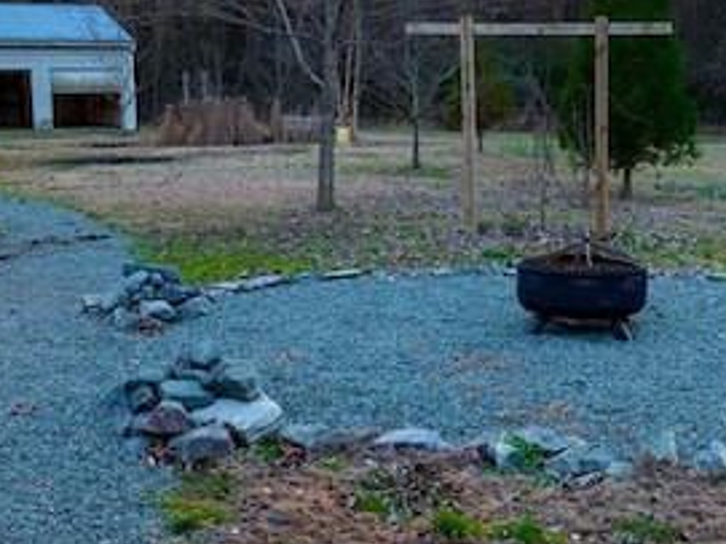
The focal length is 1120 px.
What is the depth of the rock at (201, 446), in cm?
430.9
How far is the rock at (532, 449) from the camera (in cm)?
432.8
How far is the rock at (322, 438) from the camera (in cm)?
450.8
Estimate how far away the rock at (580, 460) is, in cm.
421.5
